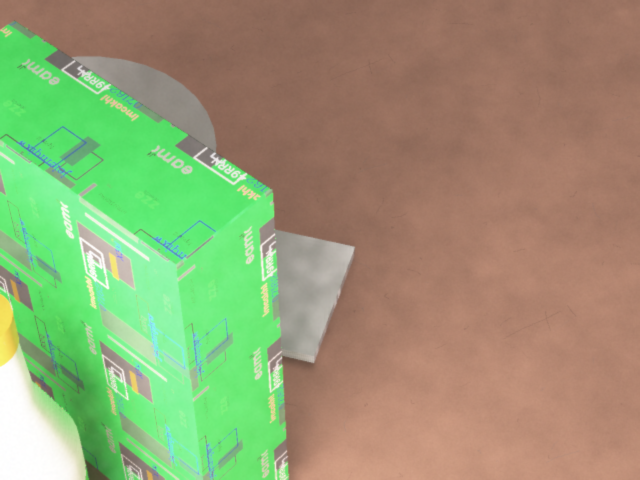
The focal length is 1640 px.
1. Measured from the camera, is pixel (163, 415) farther than pixel (119, 37)?
Nope.
2. Any idea how far pixel (119, 37) is from pixel (36, 354)? Answer in a sentence.
Going straight from pixel (119, 37) to pixel (36, 354) covers 13.1 inches.
3. How far is pixel (45, 29) away from pixel (47, 240)? Answer in a sentence.
Pixel (45, 29) and pixel (47, 240) sit about 16.0 inches from each other.
4. what is distance of pixel (47, 240) to the camera
Answer in a sentence.
The distance between the camera and pixel (47, 240) comes out to 29.0 inches.
5. Which is nearest the camera out of pixel (36, 354) and pixel (45, 29)? Answer in a sentence.
Depth-wise, of pixel (36, 354) and pixel (45, 29), the nearer is pixel (36, 354).
